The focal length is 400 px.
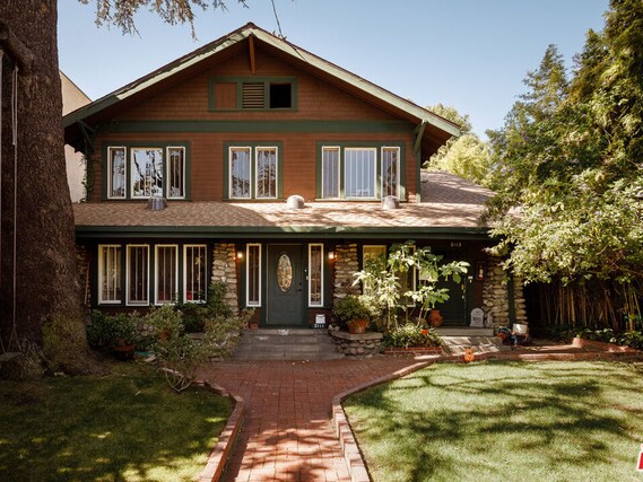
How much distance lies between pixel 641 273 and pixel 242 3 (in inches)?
331

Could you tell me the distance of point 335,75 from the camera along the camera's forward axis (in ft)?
35.7

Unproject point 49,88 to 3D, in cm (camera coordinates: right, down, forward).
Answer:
(-446, -250, 669)

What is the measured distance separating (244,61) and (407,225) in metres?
6.70

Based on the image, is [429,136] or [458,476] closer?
[458,476]

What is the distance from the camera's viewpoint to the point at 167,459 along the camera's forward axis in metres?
4.02

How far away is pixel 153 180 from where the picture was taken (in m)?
11.7

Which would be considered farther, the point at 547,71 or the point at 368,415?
the point at 547,71

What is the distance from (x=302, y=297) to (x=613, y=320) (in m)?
7.36

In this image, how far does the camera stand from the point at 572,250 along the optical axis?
6.24m

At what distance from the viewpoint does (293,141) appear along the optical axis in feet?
37.8

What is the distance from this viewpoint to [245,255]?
10.7 metres

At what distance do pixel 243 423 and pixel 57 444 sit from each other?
6.61ft

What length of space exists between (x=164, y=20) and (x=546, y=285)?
11.9 meters

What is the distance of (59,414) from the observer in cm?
488

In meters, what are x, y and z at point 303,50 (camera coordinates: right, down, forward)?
(-0.49, -5.23, 11.02)

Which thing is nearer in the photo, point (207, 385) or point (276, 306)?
point (207, 385)

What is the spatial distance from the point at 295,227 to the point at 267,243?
60.9 inches

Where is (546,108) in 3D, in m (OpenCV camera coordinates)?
(12.73, -7.49, 22.50)

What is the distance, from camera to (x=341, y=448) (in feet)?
14.6

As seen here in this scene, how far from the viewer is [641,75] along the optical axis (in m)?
7.24

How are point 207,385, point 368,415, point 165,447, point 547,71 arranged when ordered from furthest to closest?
point 547,71
point 207,385
point 368,415
point 165,447

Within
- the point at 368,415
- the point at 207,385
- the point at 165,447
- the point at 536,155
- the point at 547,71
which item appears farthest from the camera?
the point at 547,71
